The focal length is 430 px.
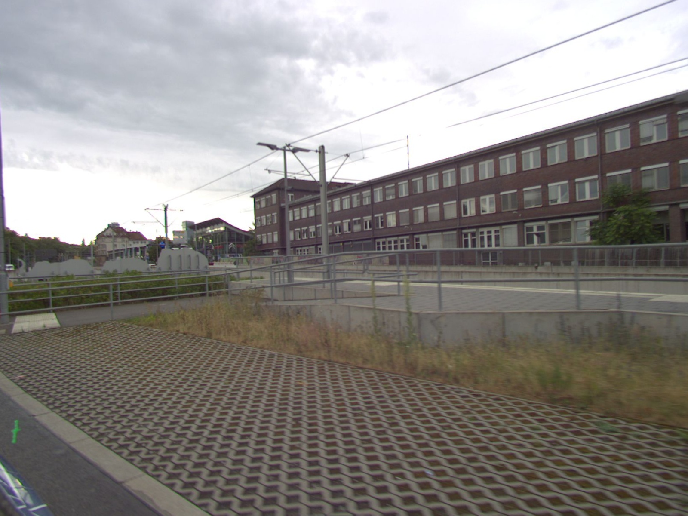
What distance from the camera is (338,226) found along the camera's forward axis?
7132 cm

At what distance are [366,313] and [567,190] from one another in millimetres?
48750

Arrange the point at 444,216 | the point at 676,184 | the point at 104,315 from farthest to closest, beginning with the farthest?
the point at 444,216 > the point at 676,184 > the point at 104,315

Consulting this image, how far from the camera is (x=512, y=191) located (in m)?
45.5

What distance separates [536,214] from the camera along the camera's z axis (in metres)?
43.3

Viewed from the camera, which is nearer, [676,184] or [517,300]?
[517,300]

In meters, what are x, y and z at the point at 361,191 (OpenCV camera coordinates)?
(2.78, -9.90, 66.13)

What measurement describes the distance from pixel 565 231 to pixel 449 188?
14.9m

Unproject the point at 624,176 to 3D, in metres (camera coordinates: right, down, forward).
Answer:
(24.25, -6.87, 37.04)

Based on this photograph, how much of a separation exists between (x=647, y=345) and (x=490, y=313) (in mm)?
1999

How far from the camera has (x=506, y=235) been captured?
46292 mm

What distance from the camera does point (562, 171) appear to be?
41.1 meters

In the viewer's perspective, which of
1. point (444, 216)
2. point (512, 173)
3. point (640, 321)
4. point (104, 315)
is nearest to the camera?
point (640, 321)

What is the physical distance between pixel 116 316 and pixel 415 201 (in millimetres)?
48795

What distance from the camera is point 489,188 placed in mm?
47829

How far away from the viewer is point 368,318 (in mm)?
7034

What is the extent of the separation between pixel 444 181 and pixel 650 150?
22087 mm

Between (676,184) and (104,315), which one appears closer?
(104,315)

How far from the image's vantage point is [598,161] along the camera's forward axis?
126 feet

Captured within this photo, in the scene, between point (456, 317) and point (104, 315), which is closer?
point (456, 317)

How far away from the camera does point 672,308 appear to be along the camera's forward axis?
242 inches

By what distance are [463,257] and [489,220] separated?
5337 mm

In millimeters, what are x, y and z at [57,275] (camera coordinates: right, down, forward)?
(-10528, 622, 15783)
